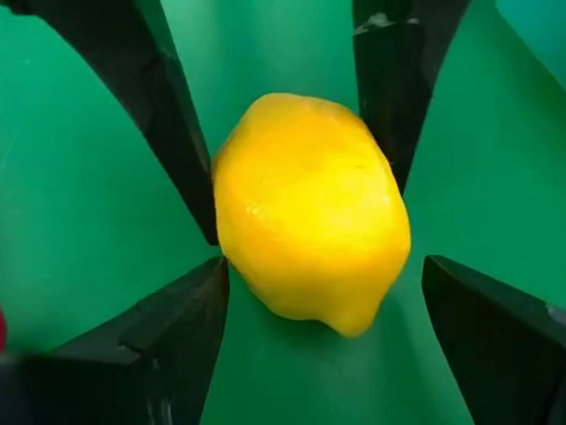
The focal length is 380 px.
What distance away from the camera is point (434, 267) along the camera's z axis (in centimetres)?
9.9

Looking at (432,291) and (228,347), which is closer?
(432,291)

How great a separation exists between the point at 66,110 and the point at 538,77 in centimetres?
22.1

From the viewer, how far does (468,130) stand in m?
0.169

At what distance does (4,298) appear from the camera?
137 mm

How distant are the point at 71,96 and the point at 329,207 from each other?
143mm

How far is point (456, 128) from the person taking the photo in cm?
16.9

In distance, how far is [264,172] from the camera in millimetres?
110

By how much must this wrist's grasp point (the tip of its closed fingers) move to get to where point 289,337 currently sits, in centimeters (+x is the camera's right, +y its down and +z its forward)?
(-0.9, 2.4, 2.2)

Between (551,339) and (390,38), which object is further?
(390,38)

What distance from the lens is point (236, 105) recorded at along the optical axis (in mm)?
175

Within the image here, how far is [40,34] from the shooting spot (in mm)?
195

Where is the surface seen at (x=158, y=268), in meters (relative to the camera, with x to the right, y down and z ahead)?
(-0.046, 0.021, 0.141)

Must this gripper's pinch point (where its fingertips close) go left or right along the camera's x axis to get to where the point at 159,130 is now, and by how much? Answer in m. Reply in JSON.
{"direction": "left", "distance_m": 0.045}

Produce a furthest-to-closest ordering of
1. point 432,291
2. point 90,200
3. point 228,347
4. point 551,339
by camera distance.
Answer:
point 90,200 > point 228,347 > point 432,291 > point 551,339

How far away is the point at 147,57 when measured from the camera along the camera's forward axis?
0.091 m

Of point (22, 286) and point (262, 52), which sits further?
point (262, 52)

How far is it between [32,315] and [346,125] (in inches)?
4.95

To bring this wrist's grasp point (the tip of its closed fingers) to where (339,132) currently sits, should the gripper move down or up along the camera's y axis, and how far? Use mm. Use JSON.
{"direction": "up", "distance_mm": 43}

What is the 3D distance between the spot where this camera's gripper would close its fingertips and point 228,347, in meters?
0.045

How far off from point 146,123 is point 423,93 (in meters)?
0.082

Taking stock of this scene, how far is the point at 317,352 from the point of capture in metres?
0.129

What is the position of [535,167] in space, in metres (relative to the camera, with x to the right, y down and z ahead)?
(0.107, -0.019, 0.160)

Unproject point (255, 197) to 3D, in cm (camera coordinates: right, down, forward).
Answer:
(-0.8, -0.4, 10.7)

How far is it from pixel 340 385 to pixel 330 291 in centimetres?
4.2

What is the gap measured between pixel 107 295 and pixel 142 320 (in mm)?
78

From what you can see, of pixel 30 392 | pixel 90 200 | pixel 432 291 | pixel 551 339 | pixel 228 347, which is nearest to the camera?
pixel 30 392
